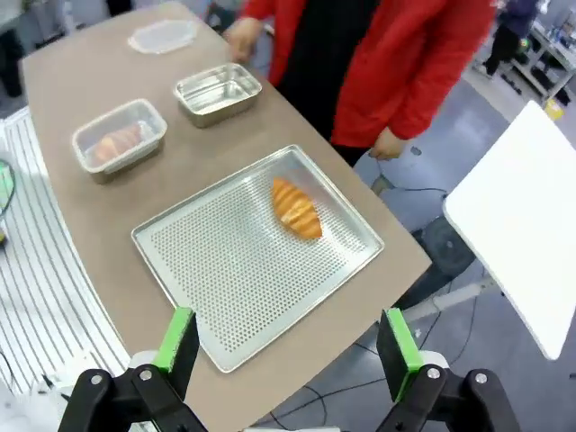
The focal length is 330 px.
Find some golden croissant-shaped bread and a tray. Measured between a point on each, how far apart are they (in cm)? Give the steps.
Golden croissant-shaped bread: pixel (294, 211), depth ≈ 61.2 cm
Tray: pixel (220, 256), depth ≈ 58.4 cm
Offset in the image plane ≈ 15.8 cm
Depth offset = 61.2 - 58.4 = 2.8 cm
Distance = √(offset in the image plane² + depth offset²) = √(15.8² + 2.8²) = 16.0 cm
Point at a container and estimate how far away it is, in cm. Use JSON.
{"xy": [214, 94], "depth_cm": 75.1}
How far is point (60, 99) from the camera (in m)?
0.657
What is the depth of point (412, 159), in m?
2.072
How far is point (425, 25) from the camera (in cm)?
54.2
